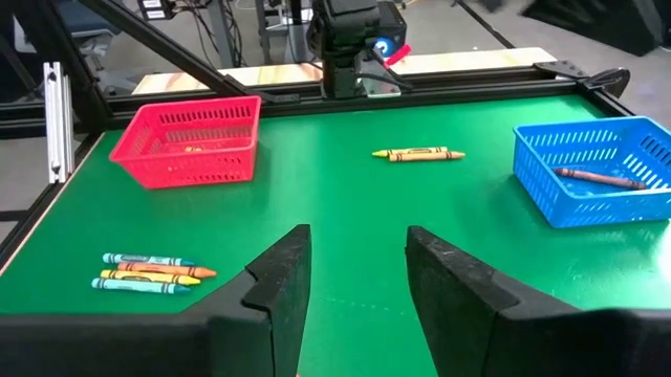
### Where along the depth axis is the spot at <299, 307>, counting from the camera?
roughly 8.1 cm

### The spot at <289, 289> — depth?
roughly 6.9 cm

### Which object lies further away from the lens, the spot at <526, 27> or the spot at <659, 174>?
the spot at <526, 27>

